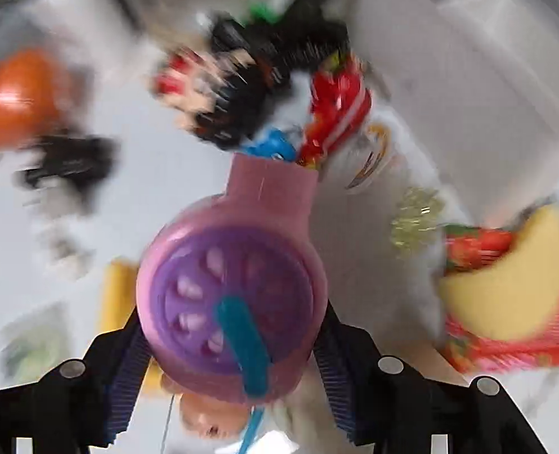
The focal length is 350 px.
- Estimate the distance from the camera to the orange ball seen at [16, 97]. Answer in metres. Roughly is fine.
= 0.20
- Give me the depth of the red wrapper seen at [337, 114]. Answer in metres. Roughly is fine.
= 0.19
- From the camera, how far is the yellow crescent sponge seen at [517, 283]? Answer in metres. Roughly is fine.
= 0.15
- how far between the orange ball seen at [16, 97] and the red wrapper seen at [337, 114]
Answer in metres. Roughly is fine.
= 0.24
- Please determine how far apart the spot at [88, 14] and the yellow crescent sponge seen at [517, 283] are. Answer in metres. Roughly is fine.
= 0.35
